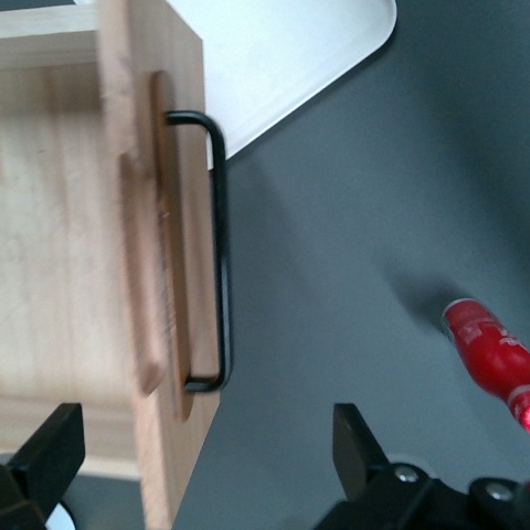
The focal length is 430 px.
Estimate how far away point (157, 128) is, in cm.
22.2
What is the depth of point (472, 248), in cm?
45.5
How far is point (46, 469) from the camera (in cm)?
11.4
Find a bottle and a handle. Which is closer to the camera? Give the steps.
Bottle: pixel (498, 363), depth ≈ 35.2 cm
Handle: pixel (219, 253), depth ≈ 23.8 cm
Compare the depths: 23.8 < 35.2
Closer: handle
